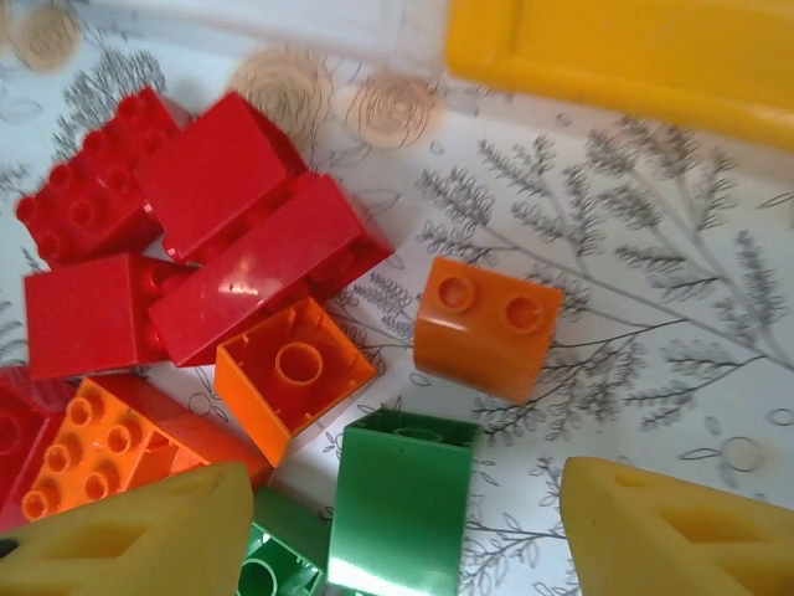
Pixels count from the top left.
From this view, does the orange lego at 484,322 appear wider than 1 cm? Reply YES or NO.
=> YES
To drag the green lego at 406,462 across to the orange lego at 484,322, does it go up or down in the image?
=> up
